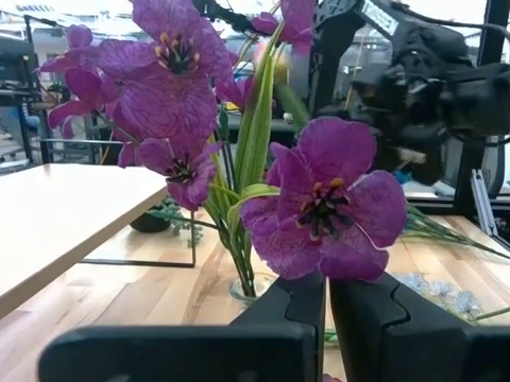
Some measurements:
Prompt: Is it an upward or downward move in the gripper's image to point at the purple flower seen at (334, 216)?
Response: up

